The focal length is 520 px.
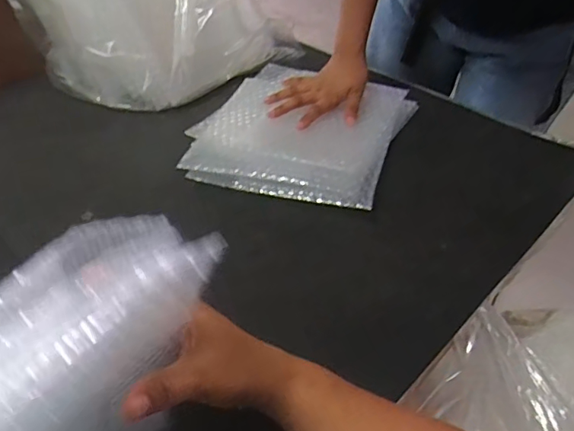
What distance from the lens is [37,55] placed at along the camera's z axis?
0.861 m

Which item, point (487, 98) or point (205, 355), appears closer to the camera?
point (205, 355)

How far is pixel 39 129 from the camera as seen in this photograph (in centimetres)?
77.4

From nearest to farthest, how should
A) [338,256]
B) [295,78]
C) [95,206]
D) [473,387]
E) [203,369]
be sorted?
[203,369]
[473,387]
[338,256]
[95,206]
[295,78]

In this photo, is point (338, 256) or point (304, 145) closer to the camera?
point (338, 256)

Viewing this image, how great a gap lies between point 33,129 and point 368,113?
49.0cm

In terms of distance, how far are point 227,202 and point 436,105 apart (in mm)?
351

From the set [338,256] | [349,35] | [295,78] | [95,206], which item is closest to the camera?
[338,256]

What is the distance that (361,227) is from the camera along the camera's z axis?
0.604 m

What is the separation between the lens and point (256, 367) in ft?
1.101

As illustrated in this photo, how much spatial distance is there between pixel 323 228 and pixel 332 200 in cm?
3.6

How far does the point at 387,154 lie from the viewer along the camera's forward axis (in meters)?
0.702

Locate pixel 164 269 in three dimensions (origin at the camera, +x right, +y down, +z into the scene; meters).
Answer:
(-0.060, 0.027, 0.255)

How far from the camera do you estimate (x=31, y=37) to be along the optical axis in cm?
83.5

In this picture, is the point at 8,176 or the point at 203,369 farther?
the point at 8,176

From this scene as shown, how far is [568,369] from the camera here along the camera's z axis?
0.680 meters

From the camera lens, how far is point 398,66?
2.986 ft

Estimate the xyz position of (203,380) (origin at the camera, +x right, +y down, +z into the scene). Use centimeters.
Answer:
(-5.0, 9.9, 31.5)

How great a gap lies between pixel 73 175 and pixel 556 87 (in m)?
0.705

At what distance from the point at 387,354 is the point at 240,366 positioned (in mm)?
236

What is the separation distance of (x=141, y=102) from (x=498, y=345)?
63.8 cm

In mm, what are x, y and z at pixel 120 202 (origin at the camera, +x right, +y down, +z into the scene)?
(-209, -16, 658)

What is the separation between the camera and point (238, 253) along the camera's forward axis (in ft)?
2.014
